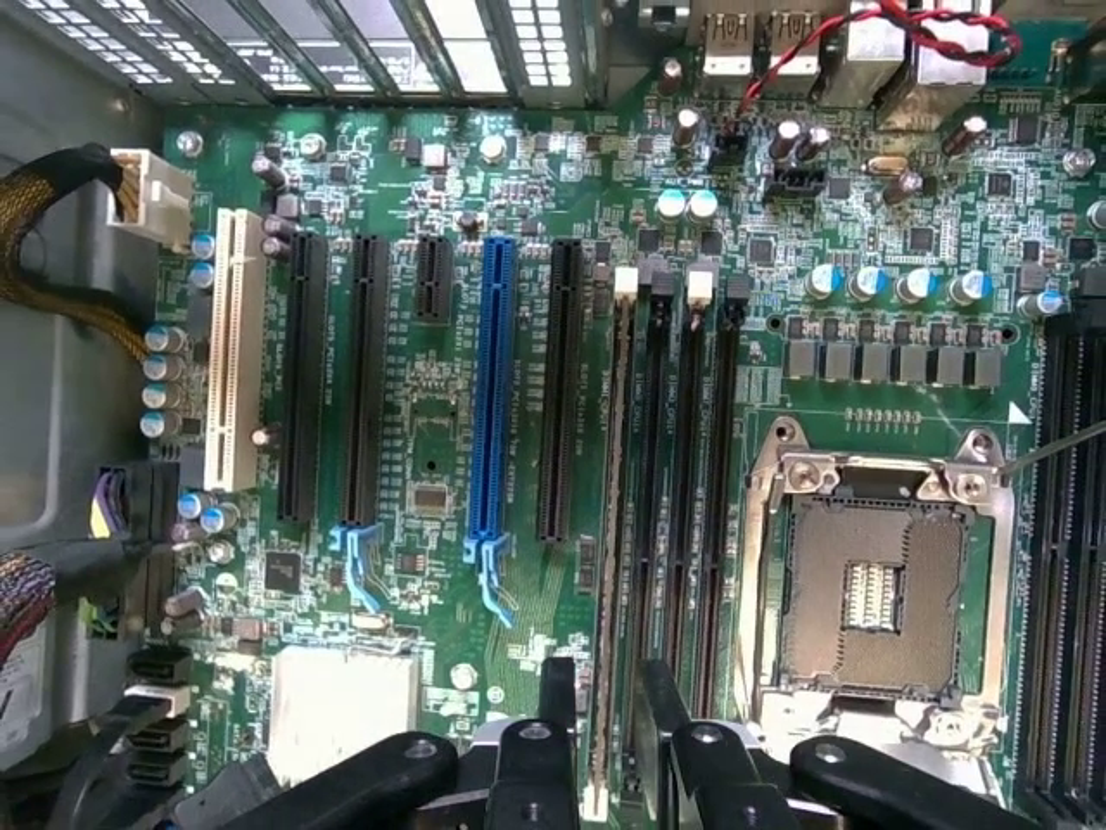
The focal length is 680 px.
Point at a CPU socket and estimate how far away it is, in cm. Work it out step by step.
Pixel: (875, 599)
Opposite edges: (739, 593), (1006, 612)
Size in the image = sqrt((1006 - 739)**2 + (612 - 593)**2) = 268 px
Actual size ~ 7.8 cm
Depth = focal length * actual size / size in the image = 680 * 7.8 / 268 = 19.8 cm
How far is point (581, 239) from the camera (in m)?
0.202
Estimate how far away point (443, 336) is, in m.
0.215
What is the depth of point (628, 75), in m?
0.208
